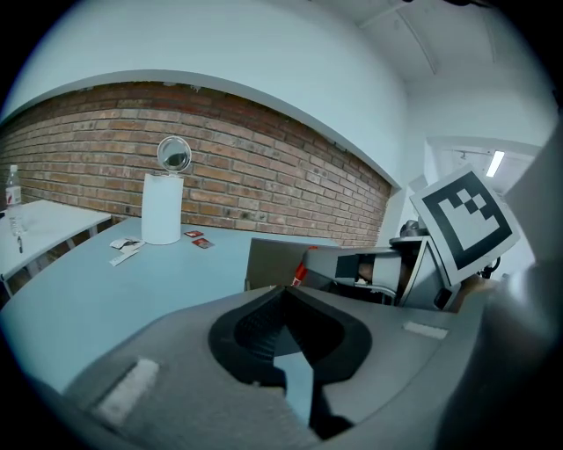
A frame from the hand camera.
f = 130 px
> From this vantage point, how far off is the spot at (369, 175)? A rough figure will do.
approx. 101 cm
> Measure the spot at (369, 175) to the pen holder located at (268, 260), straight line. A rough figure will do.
approx. 124 cm
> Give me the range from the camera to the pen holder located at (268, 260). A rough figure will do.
approx. 18 cm
